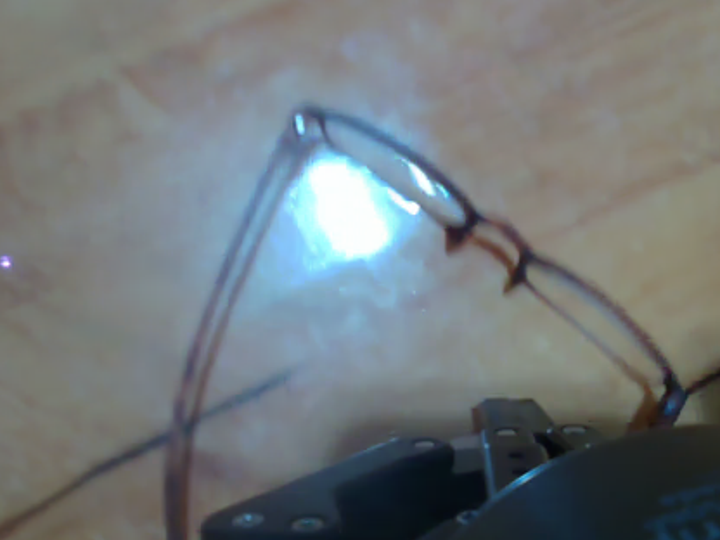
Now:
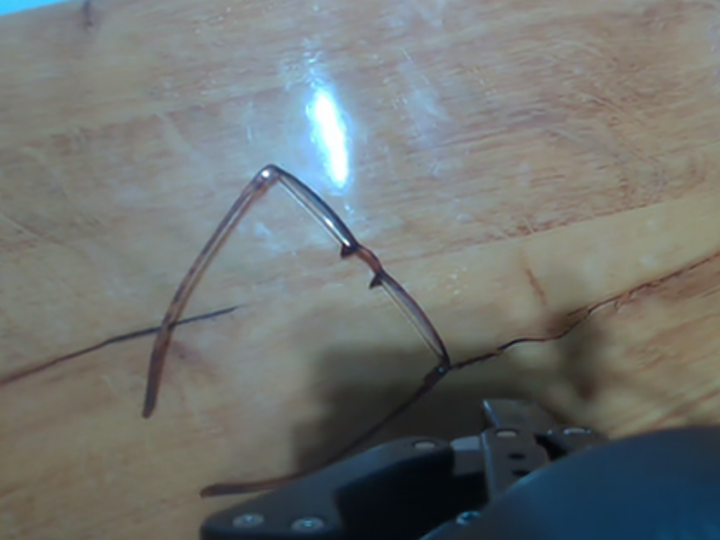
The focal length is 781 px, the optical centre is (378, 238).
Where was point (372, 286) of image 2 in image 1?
[510, 289]
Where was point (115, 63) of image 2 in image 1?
[21, 12]
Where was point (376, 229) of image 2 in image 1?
[492, 193]
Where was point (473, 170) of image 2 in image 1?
[629, 67]
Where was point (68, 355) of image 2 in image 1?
[26, 507]
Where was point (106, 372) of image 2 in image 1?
[95, 524]
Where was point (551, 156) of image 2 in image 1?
out of view
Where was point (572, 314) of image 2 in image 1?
out of view
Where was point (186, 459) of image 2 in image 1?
out of view
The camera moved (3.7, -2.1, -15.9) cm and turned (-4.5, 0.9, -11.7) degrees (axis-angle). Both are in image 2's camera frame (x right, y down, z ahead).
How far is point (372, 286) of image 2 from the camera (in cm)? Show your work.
Match in image 1: (510, 289)
Lens distortion: small
Corrected for the turn = (510, 289) rotated by (4.5, -0.9, 11.7) degrees = (490, 252)
Shift in x = 490 - 372 = 118 px
Pixels from centre = 490 - 378 = 112 px
Depth = (focal length * move right - pixels from centre * move ahead) / shift = (781 * 3.7 - 112 * (-15.9)) / 118 = (2889.7 - (-1780.8)) / 118 = 4670.5 / 118 = 39.6 cm
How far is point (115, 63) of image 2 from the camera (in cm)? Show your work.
Match in image 1: (21, 12)
Lens distortion: small
Corrected for the turn = (21, 12) rotated by (4.5, -0.9, 11.7) degrees = (57, -130)
Shift in y = -130 - 63 = -193 px
Pixels from centre = -130 - 238 = -368 px
Depth = (focal length * move down - pixels from centre * move ahead) / shift = (781 * (-2.1) - (-368) * (-15.9)) / (-193) = (-1640.1 - 5851.2) / (-193) = -7491.3 / (-193) = 38.8 cm
